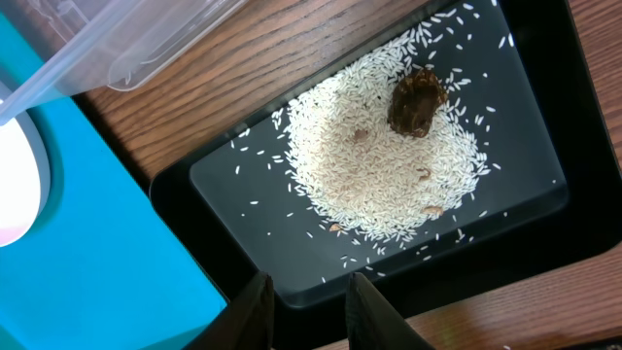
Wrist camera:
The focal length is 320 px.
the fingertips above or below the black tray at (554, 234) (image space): below
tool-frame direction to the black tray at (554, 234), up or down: down
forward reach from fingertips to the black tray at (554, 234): 11 centimetres
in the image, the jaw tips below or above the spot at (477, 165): below
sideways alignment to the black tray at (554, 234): 17 centimetres right
